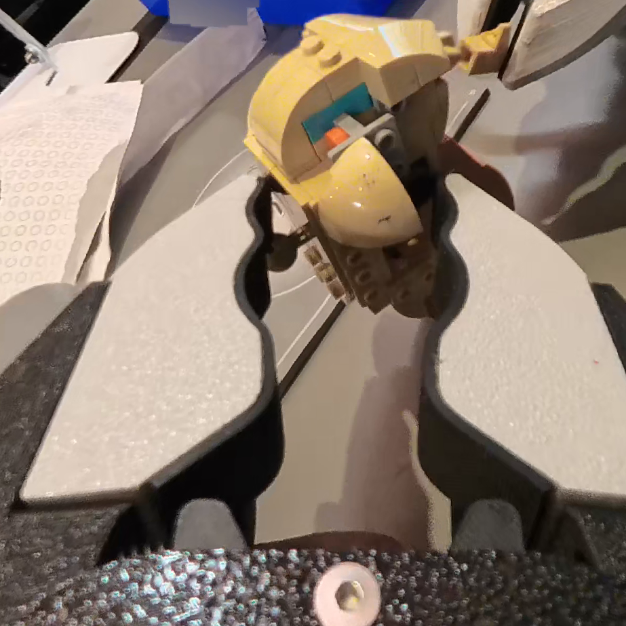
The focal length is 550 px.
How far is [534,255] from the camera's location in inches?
3.73

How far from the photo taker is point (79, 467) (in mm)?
70

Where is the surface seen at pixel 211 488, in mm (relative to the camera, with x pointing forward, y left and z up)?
(73, 12, -20)

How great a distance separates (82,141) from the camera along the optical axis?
0.331 m

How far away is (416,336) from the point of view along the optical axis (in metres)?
0.196

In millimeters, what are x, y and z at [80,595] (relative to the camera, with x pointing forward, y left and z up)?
(56, 20, -24)

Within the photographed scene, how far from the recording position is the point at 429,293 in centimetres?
14.2

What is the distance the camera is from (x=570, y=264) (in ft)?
0.303

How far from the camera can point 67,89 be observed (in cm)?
37.3

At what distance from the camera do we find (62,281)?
29.2cm

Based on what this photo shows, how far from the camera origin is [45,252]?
0.983 feet
